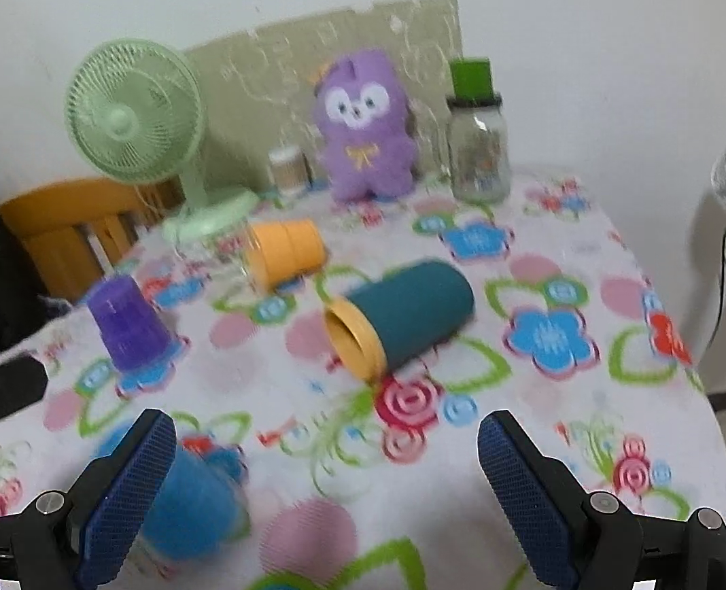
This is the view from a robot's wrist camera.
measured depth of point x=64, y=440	29.8 centimetres.
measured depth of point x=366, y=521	22.3 centimetres.
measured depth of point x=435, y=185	61.0 centimetres.
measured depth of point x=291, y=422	29.4 centimetres.
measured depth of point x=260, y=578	19.6 centimetres.
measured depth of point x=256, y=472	26.1 centimetres.
